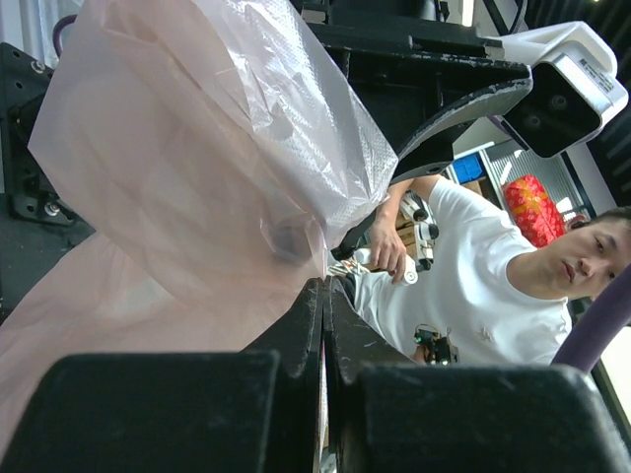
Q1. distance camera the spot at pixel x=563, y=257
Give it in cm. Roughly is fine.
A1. 77 cm

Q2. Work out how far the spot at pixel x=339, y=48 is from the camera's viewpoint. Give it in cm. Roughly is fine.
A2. 14 cm

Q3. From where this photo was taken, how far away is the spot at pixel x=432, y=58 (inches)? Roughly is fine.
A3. 6 in

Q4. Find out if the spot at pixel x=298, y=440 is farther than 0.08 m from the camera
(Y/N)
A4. N

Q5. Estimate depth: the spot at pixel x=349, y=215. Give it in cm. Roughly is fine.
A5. 14 cm

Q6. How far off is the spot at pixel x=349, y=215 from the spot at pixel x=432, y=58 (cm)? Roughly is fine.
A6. 7 cm

